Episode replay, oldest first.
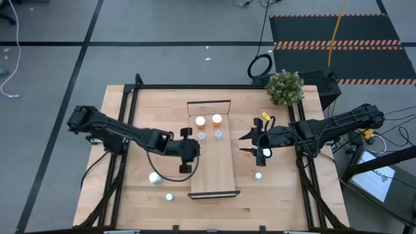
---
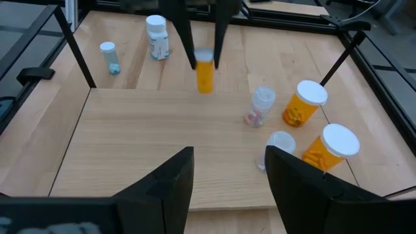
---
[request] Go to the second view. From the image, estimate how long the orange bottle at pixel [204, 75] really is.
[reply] 0.059 metres
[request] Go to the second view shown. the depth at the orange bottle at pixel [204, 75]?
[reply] 0.273 metres
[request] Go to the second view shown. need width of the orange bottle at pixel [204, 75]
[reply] 0.022 metres
